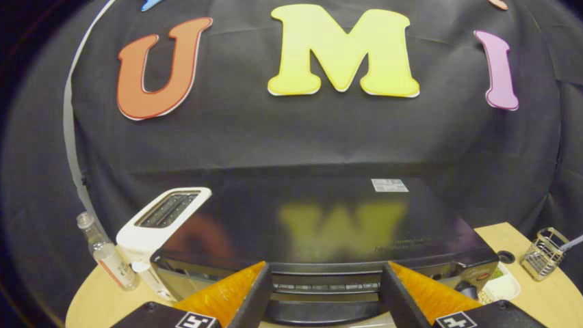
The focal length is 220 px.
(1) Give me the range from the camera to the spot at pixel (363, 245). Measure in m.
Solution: About 0.165 m.
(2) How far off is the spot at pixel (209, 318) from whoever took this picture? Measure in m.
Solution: About 0.066 m.
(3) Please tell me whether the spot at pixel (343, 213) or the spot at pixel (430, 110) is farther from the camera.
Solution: The spot at pixel (430, 110).
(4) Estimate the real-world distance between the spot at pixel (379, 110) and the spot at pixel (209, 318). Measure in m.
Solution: About 0.495 m.
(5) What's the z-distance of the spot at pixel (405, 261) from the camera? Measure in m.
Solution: About 0.137 m.
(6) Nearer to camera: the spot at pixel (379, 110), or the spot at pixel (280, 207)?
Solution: The spot at pixel (280, 207).
